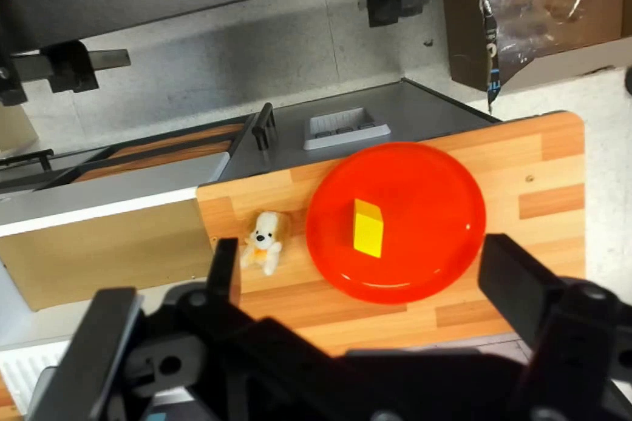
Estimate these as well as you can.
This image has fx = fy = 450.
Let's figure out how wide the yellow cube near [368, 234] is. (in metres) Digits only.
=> 0.028
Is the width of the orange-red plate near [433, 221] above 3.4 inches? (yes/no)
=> Yes
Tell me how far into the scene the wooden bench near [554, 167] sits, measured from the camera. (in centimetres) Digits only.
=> 44.0
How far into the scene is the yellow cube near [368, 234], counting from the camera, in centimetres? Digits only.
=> 43.2
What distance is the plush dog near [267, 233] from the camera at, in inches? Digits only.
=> 18.0
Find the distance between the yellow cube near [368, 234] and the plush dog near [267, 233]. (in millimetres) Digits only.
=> 102
